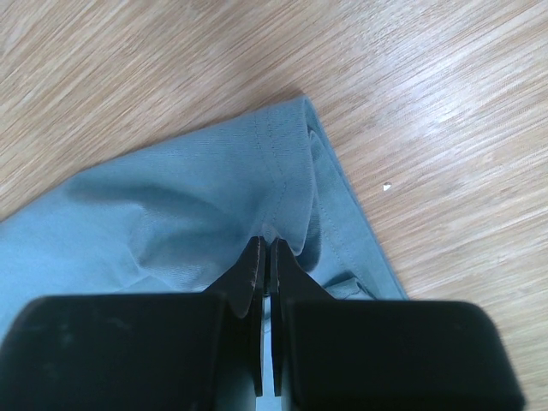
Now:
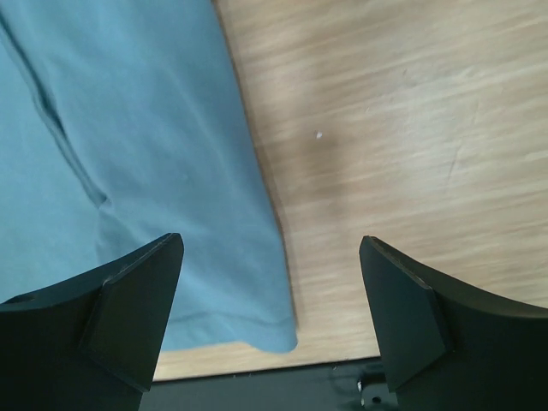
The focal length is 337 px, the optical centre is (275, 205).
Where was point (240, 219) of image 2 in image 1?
out of view
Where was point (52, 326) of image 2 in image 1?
on the gripper
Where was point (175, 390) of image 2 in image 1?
out of view
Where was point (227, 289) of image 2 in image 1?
out of view
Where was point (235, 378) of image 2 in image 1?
out of view
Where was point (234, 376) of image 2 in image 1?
out of view
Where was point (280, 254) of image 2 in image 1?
out of view
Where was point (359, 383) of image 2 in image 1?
out of view
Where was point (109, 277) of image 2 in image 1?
on the gripper
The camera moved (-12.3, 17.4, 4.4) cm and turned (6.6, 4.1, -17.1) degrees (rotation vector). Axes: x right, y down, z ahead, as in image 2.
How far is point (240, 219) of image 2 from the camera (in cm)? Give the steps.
In image 1: out of view, so can't triangulate
Depth by eye ≈ 21.5 cm
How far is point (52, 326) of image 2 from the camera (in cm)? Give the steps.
In image 1: it moves with the camera, so can't triangulate
Depth by eye ≈ 6.6 cm
